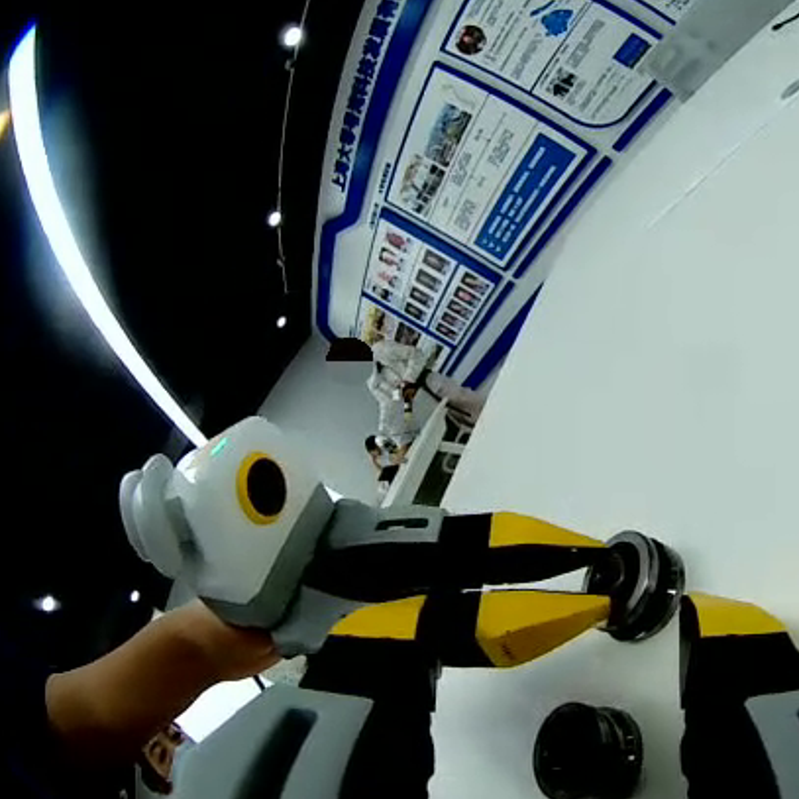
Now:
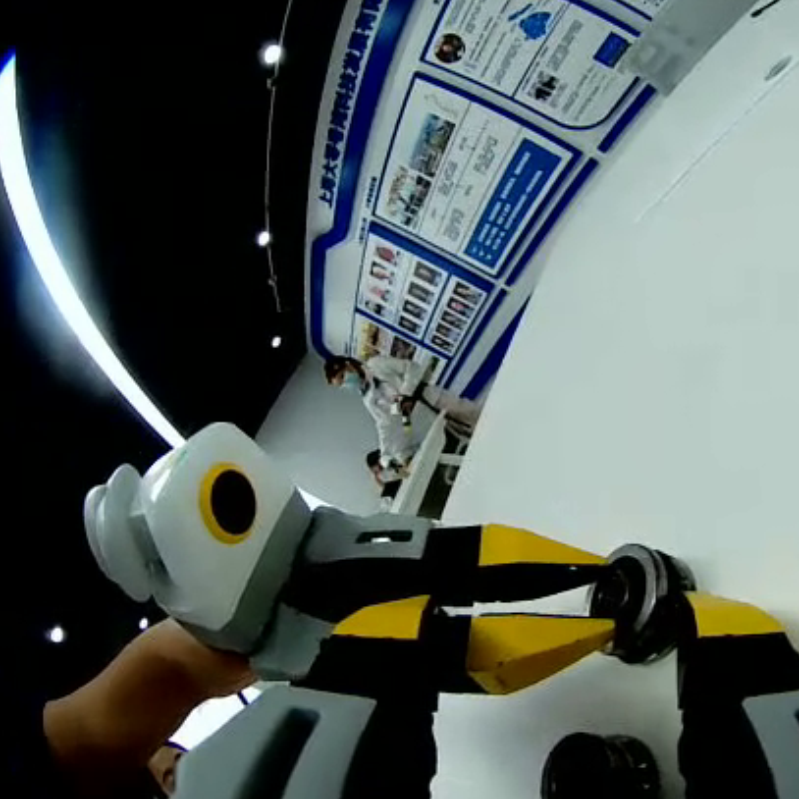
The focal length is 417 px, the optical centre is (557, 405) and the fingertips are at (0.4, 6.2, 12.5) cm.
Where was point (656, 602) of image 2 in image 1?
[648, 584]
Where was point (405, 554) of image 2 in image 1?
[421, 539]
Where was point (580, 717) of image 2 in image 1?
[575, 687]
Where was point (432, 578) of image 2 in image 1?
[445, 559]
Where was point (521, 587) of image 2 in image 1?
[526, 569]
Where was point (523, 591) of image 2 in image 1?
[528, 574]
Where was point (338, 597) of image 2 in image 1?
[357, 578]
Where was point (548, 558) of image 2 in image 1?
[552, 541]
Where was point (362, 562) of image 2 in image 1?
[380, 546]
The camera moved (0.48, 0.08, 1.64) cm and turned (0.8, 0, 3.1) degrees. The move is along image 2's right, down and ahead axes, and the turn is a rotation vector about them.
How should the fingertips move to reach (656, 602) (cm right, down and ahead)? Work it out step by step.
Match in image 1: (648, 584)
Lens distortion: too large to triangulate
Depth ~ 11.7 cm
Right of the camera ~ 3.1 cm
Down from the camera ~ 6.1 cm
From the fingertips = (right, down, depth) - fingertips = (3.1, 6.1, 11.7) - (0.4, 6.2, 12.5) = (2.7, -0.1, -0.8) cm
Is that point where the fingertips would close? maybe
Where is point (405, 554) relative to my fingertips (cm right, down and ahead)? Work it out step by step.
Match in image 1: (421, 539)
Lens distortion: too large to triangulate
Depth ~ 14.3 cm
Right of the camera ~ -5.8 cm
Down from the camera ~ 5.6 cm
From the fingertips = (right, down, depth) - fingertips = (-5.8, 5.6, 14.3) - (0.4, 6.2, 12.5) = (-6.2, -0.6, 1.8) cm
Is that point where the fingertips would close? no
